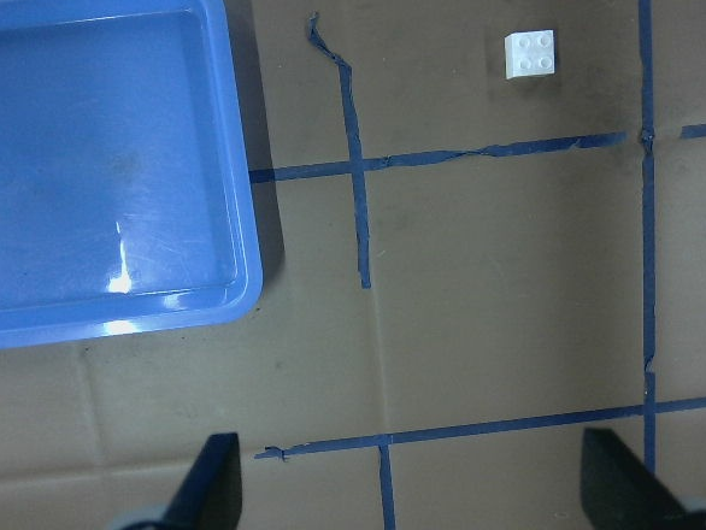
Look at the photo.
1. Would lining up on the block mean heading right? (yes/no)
Yes
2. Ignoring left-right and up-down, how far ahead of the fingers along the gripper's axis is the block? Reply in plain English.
28 centimeters forward.
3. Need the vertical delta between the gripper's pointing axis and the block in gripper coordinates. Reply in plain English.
I'd say 17 centimeters up.
